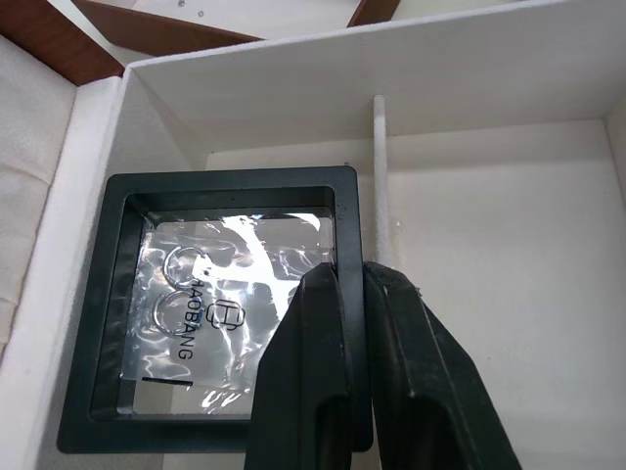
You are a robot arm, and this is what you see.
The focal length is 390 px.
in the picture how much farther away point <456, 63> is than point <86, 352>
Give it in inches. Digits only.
1.0
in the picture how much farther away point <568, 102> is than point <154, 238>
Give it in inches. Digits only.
0.9
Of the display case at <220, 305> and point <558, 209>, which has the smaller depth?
display case at <220, 305>
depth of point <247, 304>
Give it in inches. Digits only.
4.0
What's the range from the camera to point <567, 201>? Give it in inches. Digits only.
5.2
